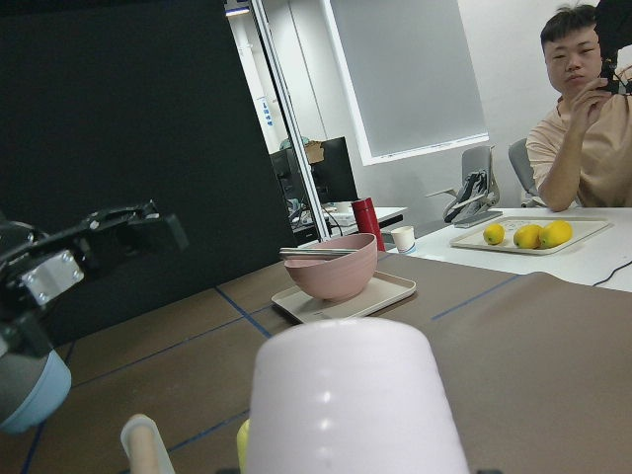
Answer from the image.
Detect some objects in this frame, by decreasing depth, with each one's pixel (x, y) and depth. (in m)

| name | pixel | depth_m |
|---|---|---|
| white cup | [403, 237] | 1.427 |
| red bottle | [366, 221] | 1.382 |
| yellow lemon | [494, 234] | 1.283 |
| beige tray | [583, 228] | 1.225 |
| yellow lemon | [526, 236] | 1.160 |
| yellow lemon | [558, 232] | 1.123 |
| silver chopsticks | [284, 253] | 0.955 |
| beige tray | [384, 289] | 0.897 |
| pink bowl | [343, 277] | 0.855 |
| white cup | [352, 395] | 0.116 |

